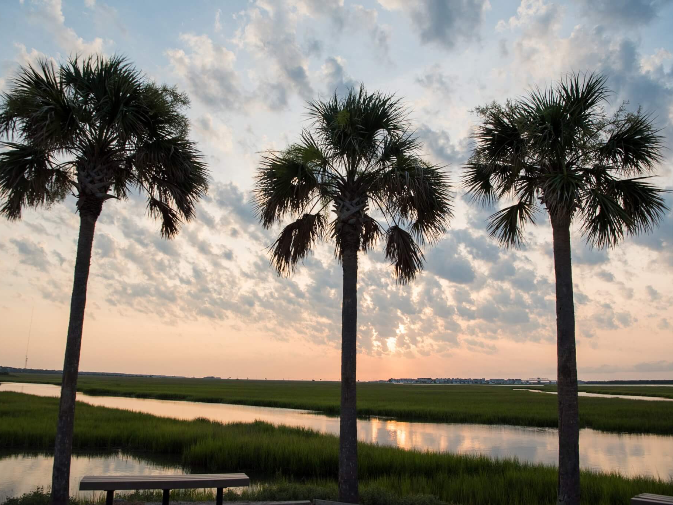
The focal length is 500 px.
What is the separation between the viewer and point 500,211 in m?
12.8

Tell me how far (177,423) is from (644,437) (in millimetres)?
28051

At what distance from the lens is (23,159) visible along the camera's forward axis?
1059 centimetres

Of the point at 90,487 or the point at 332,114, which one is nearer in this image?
the point at 90,487

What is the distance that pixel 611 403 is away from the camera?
184 feet

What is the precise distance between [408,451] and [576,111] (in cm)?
1397

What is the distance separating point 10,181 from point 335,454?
47.4 feet

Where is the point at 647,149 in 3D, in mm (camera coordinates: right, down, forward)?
(6876, -2276, 11086)

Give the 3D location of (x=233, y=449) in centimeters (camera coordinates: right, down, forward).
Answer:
(-419, 802, 2055)

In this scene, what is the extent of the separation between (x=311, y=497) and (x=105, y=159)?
9101mm

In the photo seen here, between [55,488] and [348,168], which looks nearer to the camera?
[55,488]

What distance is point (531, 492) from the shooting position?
13896mm

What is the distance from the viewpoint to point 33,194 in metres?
11.3

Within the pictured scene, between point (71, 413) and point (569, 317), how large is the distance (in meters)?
9.77

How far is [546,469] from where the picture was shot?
16852mm

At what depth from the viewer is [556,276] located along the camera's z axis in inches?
410

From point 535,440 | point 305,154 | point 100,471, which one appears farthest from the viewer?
point 535,440

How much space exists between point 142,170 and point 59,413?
5173 millimetres

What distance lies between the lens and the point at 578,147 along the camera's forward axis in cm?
1064

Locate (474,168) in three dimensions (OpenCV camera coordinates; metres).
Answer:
(3.51, -2.14, 12.79)

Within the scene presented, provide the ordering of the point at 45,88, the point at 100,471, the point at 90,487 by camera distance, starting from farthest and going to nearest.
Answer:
the point at 100,471 → the point at 45,88 → the point at 90,487

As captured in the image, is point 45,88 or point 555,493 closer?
point 45,88

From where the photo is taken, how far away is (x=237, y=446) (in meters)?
20.8
